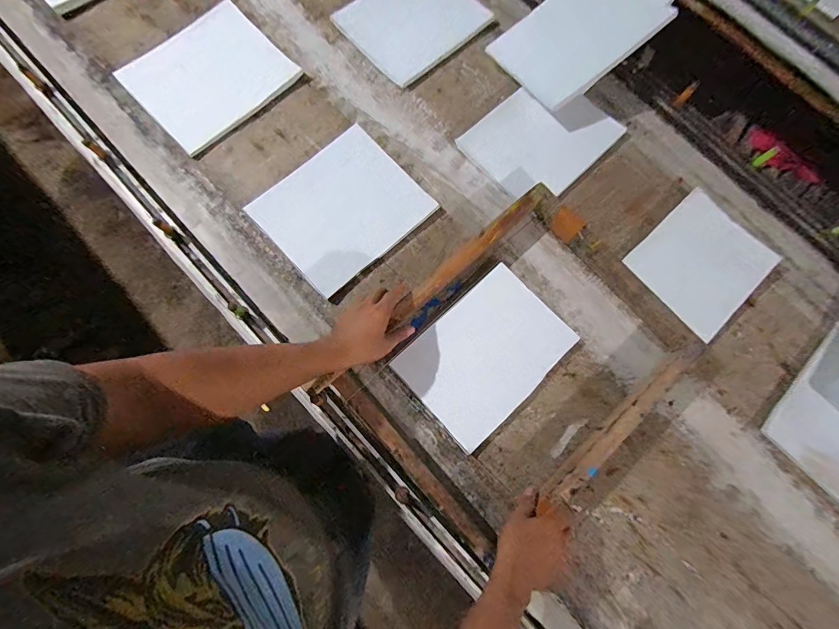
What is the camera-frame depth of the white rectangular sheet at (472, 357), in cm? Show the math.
Opposite edges: (539, 299), (428, 410)
True size across the line of sight: about 27.3 cm
Size in pixels = sqrt((539 - 428)^2 + (410 - 299)^2) = 157 px
Focal length: about 390 px
Distance from the camera = focal length * true size / size in pixels = 390 * 27.3 / 157 = 67.8 cm
